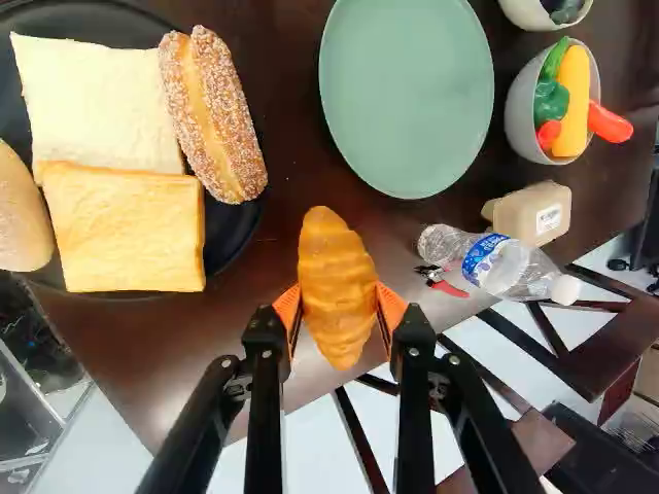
Input: To get the bowl at [518, 113] over to the sugared bun, would it have to move closer to the camera or farther from the camera?
Output: Closer.
Input: Given that the black plate at [232, 226] won't move, must the empty green plate at [407, 98] go left or right to reach it?
Output: Left.
Input: Going from the sugared bun at [213, 115] to the empty green plate at [407, 98], what are the camera-frame left/right, up/down and forward/back distances?
Output: Right by 17.9 cm, up by 9.1 cm and forward by 12.1 cm.
Input: in this photo, which way does the black plate at [232, 226] have to slide to end up at the bowl at [518, 113]: right or left?
Output: Right.
Input: If the robot picked up the empty green plate at [407, 98] and carried it over to the black plate at [232, 226], would it move up or down in the image?
Output: Down.
